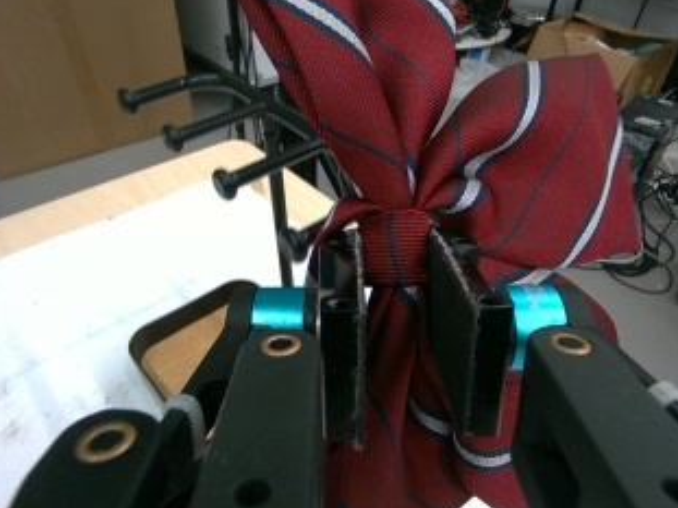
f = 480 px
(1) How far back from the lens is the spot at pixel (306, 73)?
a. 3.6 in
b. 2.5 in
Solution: a
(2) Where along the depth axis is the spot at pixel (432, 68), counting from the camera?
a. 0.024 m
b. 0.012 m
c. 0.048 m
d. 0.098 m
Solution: d
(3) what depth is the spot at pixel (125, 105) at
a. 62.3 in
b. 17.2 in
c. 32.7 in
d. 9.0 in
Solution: d
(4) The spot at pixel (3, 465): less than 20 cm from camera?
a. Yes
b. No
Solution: b
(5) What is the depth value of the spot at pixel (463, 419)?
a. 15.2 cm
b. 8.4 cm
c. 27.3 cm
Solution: b
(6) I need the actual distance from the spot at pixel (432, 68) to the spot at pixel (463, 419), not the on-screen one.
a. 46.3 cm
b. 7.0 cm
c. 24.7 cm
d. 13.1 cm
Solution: b
